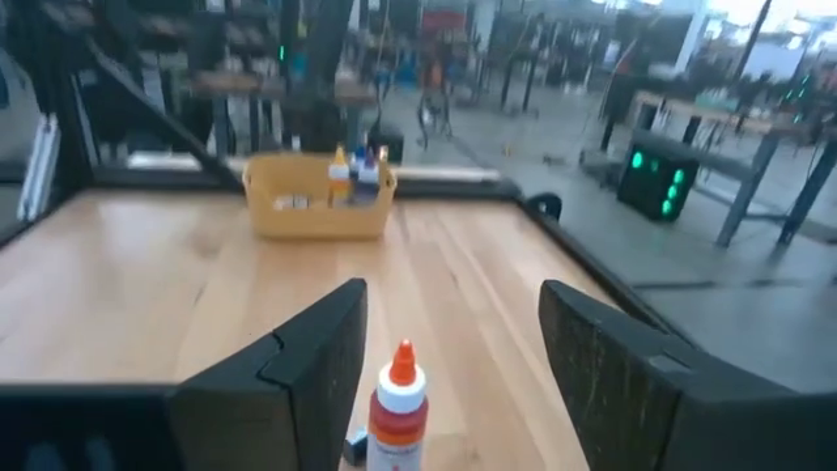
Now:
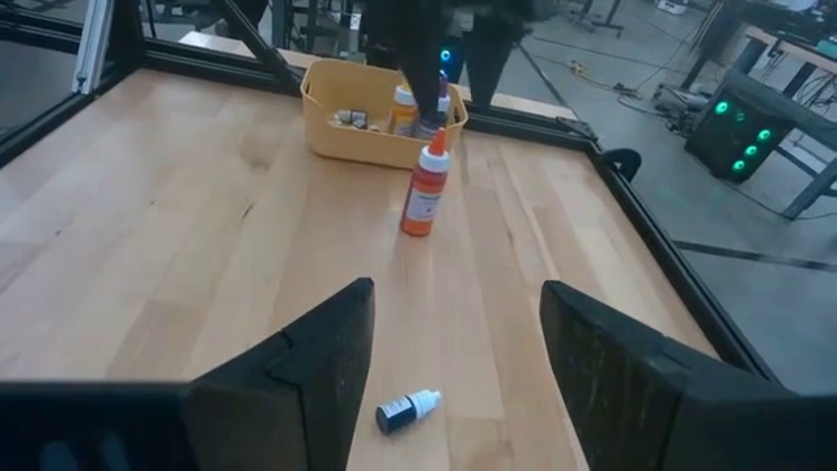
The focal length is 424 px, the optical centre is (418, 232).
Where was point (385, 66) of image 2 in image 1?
[319, 154]
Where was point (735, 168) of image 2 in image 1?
[665, 209]
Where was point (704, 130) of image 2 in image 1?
[628, 182]
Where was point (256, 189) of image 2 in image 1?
[207, 273]
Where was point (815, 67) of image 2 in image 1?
[700, 118]
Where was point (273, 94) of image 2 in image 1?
[219, 195]
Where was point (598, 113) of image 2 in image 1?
[532, 181]
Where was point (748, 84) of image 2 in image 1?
[652, 138]
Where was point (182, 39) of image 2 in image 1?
[128, 163]
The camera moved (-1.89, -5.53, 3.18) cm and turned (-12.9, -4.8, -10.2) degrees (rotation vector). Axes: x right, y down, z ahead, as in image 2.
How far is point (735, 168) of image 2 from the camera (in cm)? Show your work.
Same point in image 1: (665, 209)
Lens distortion: small
Without the rotation = (665, 209) rotated by (12.9, 4.8, 10.2) degrees = (732, 159)
Shift in y = 159 - 168 = -9 px, too small to triangulate
Estimated depth ≈ 301.4 cm
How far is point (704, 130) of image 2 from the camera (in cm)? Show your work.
Same point in image 1: (628, 182)
Lens distortion: small
Without the rotation = (628, 182) rotated by (12.9, 4.8, 10.2) degrees = (700, 122)
Shift in y = 122 - 130 = -8 px, too small to triangulate
Estimated depth ≈ 324.0 cm
